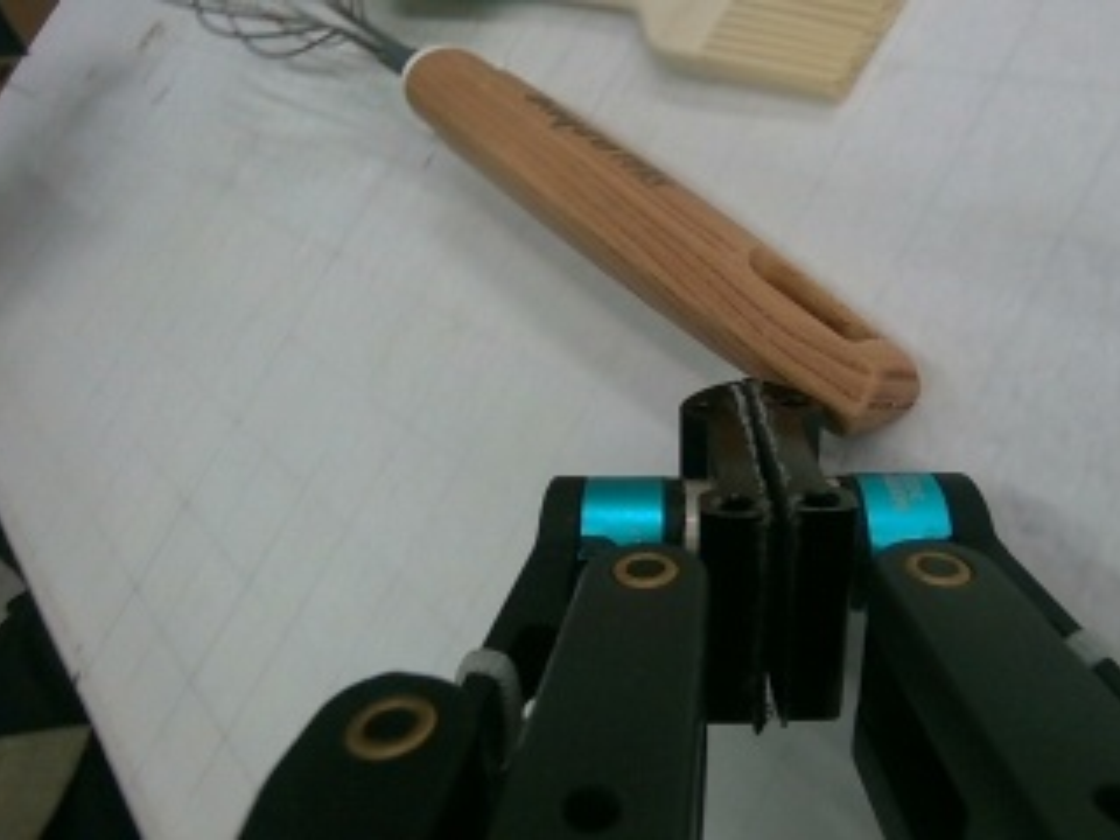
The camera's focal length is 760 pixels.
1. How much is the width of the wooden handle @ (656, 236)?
1.8 centimeters wide.
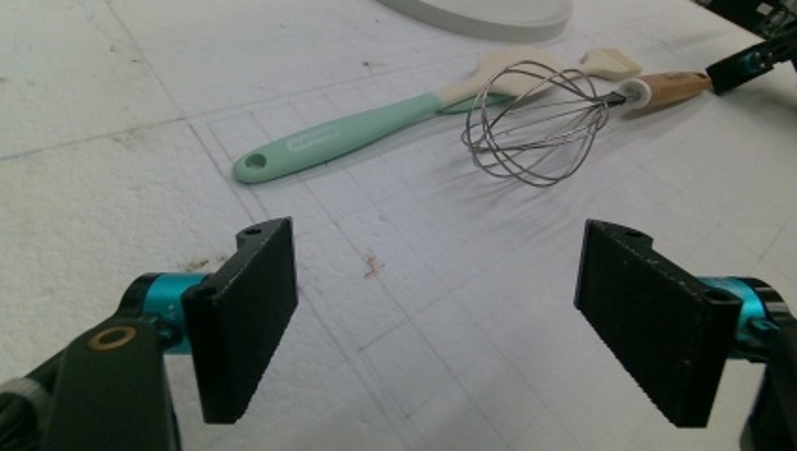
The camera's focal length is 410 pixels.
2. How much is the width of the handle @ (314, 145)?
1.6 centimeters wide.
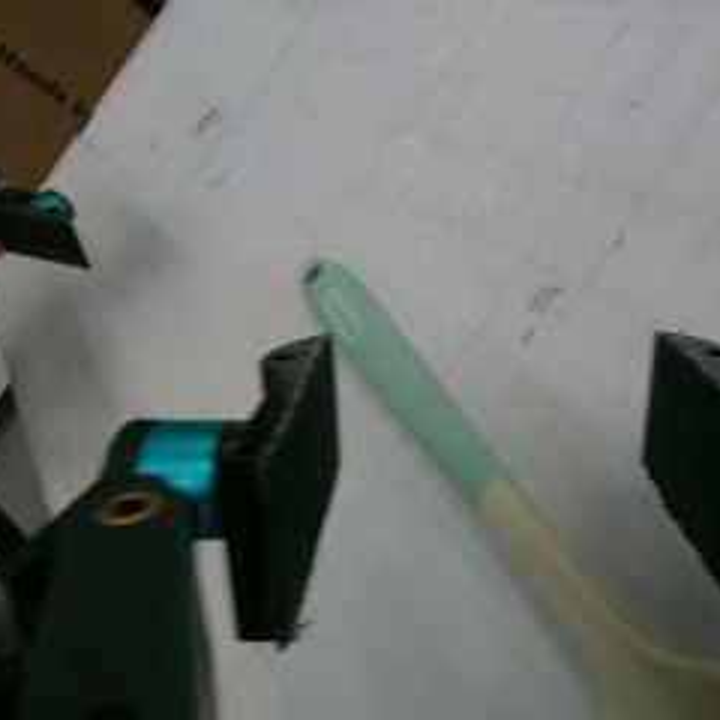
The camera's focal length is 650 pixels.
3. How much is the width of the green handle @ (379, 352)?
1.5 centimeters wide.
